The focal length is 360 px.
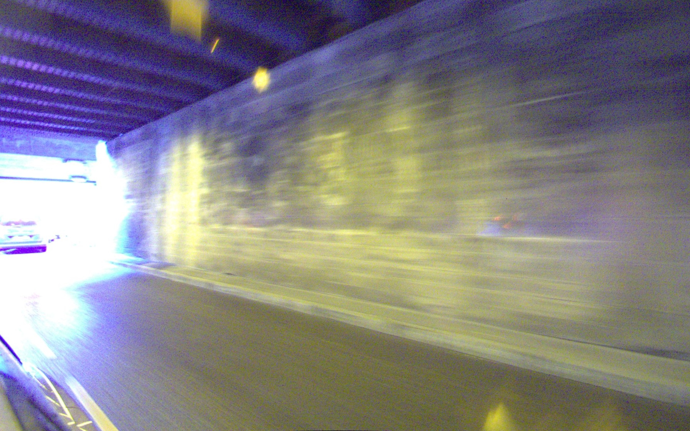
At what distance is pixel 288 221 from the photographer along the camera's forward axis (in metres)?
6.89

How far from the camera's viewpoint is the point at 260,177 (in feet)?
24.8

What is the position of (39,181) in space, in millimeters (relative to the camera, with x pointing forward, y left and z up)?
(25889, 21689, 2328)

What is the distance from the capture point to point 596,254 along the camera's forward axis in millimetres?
3601

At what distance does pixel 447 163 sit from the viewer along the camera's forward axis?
15.4 feet

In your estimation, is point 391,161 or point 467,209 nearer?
point 467,209

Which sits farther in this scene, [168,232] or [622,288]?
[168,232]

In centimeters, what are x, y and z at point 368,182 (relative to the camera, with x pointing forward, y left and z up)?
(561, -44, 49)

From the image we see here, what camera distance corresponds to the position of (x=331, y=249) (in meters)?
6.08

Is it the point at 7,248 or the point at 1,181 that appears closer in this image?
the point at 7,248

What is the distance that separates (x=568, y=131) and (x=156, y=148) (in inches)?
438

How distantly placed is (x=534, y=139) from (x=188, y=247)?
8.47 m

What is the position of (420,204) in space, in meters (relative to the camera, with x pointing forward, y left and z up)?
(4.99, -1.13, 0.13)

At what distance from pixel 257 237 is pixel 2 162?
63.3ft

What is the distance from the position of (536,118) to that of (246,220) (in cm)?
575

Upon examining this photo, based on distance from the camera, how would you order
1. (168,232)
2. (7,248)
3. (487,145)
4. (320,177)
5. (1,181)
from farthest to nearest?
(1,181)
(7,248)
(168,232)
(320,177)
(487,145)

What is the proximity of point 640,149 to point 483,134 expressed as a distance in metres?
1.54

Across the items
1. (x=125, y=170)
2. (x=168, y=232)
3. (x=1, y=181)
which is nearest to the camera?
(x=168, y=232)

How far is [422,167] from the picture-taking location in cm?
496

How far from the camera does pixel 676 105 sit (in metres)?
3.25

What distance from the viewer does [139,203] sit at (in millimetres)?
12111

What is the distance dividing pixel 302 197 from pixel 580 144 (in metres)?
4.28

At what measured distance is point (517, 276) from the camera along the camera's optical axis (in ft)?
13.4
